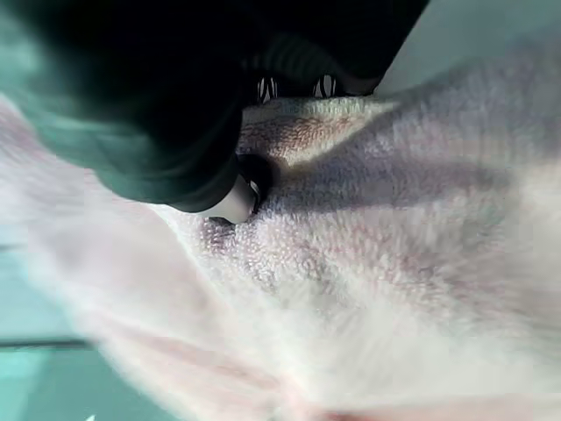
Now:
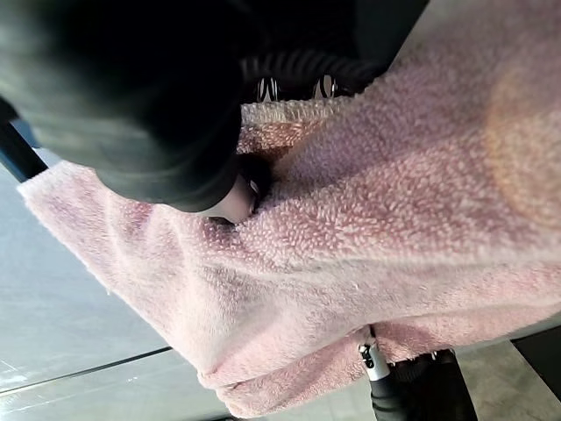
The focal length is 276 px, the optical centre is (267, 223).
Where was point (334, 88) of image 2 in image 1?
moved
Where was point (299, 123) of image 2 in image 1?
moved
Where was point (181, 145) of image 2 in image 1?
on the gripper
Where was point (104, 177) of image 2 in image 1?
on the gripper
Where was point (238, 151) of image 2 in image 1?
moved
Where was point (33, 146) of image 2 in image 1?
out of view
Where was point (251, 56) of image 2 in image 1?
on the gripper
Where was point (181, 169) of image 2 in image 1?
on the gripper
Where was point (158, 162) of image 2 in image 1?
on the gripper
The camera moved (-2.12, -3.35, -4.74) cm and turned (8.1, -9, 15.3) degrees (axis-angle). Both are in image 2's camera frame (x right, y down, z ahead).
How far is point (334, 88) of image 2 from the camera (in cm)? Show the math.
In image 1: it moved, so can't triangulate
Depth by eye: about 9.7 cm
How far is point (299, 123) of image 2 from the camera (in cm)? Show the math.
In image 1: it moved, so can't triangulate
Depth by eye: about 9.3 cm
